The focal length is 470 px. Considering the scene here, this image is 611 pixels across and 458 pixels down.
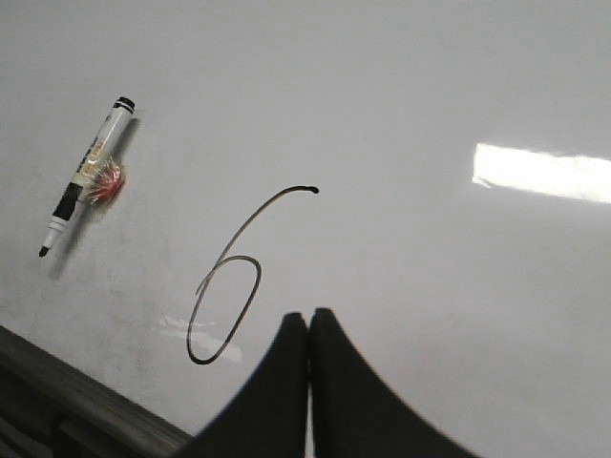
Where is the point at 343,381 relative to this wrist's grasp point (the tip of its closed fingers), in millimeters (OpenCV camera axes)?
(5, -4, -37)

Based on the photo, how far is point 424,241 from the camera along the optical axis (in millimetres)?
266

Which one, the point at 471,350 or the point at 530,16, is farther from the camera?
the point at 530,16

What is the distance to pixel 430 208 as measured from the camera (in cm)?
27.2

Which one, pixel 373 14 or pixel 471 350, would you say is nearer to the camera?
pixel 471 350

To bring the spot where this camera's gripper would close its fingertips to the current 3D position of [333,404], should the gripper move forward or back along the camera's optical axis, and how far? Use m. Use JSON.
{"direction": "back", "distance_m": 0.043}

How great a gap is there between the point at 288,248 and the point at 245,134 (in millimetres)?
104

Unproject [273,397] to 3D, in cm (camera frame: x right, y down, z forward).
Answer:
(-0.6, 2.9, 7.6)

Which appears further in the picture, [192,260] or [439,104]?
[192,260]

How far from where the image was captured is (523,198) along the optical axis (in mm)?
254

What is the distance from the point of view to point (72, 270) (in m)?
0.37

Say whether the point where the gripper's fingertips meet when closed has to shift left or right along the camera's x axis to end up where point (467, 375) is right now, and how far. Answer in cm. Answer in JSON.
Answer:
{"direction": "right", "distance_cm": 7.7}

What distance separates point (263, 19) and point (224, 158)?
0.429 ft

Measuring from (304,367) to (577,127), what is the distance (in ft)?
0.78

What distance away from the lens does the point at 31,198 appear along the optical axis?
1.387 feet

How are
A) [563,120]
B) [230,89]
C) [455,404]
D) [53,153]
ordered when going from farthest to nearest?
1. [53,153]
2. [230,89]
3. [563,120]
4. [455,404]

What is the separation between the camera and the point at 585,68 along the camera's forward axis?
268 millimetres

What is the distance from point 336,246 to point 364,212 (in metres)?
0.03

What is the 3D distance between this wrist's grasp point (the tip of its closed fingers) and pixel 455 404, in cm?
14.6

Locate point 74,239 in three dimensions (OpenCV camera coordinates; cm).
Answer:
(-18.9, 1.7, 37.9)

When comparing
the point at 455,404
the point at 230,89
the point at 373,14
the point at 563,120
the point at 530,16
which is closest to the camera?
the point at 455,404

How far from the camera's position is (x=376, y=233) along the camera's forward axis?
0.28 m

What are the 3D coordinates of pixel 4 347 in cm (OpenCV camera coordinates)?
(-22.9, 9.7, 35.4)

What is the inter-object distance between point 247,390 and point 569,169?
234 millimetres

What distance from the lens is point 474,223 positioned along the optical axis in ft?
0.85

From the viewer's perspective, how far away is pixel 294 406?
7.3cm

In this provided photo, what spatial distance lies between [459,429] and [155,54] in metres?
0.39
